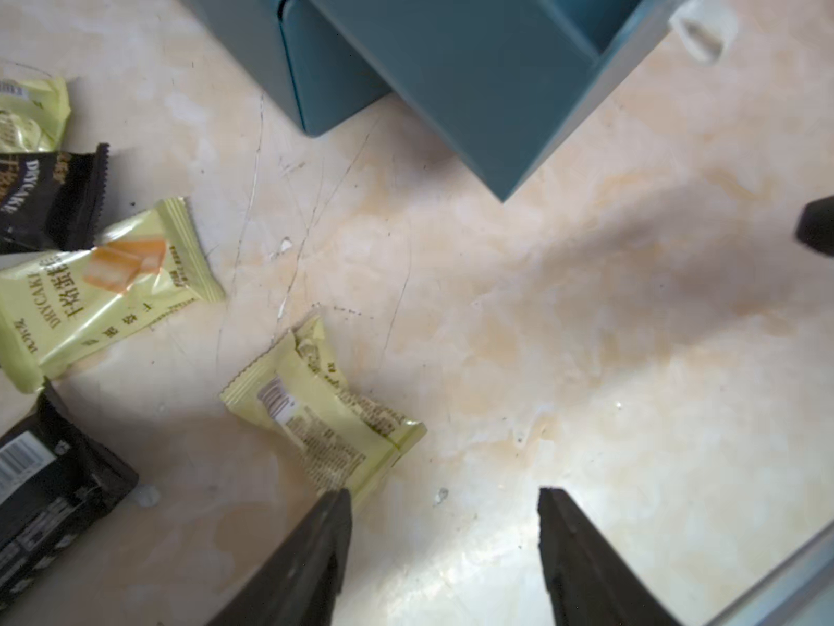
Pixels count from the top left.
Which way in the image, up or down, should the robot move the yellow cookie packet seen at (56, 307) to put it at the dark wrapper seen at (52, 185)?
Up
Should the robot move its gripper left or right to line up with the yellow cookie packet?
Left
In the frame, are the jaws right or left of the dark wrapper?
Right
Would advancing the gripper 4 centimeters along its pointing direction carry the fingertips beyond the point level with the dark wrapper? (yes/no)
No
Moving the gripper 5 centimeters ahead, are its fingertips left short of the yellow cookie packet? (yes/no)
Yes
